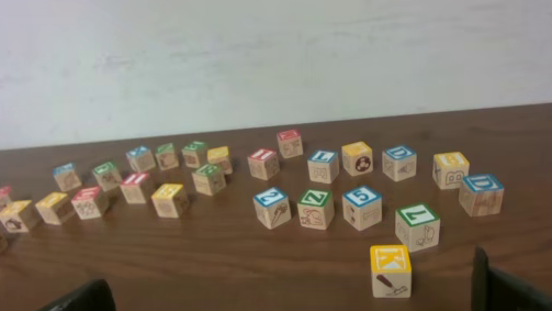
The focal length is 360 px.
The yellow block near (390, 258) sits 215 mm from the gripper's fingertips.
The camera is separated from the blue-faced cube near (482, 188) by 348 mm.
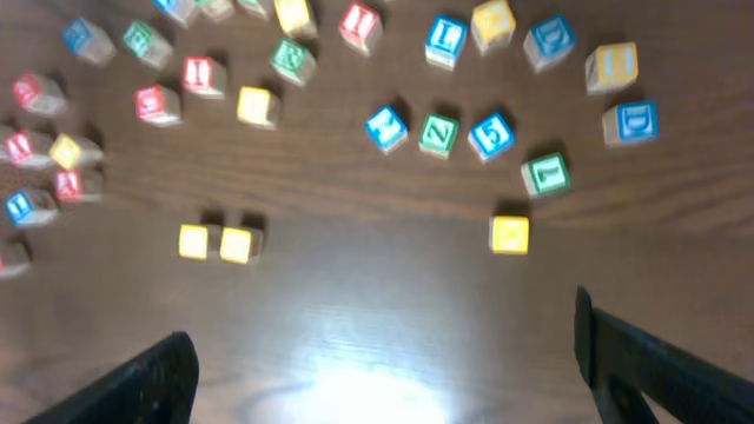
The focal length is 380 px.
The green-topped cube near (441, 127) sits 288 mm from the gripper's fingertips.
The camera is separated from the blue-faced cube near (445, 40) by 351 mm.
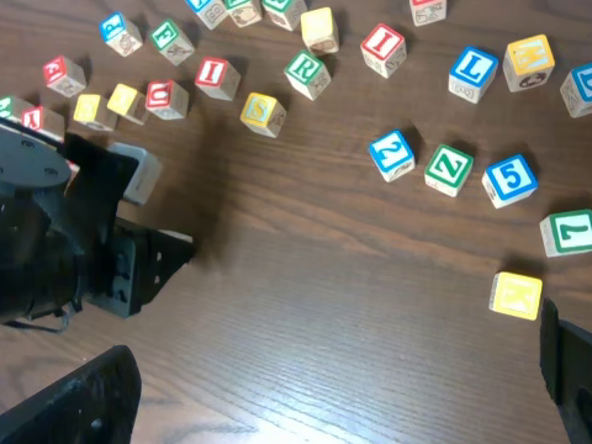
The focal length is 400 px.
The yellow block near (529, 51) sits 334 mm from the gripper's fingertips.
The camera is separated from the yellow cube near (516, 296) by 298 mm.
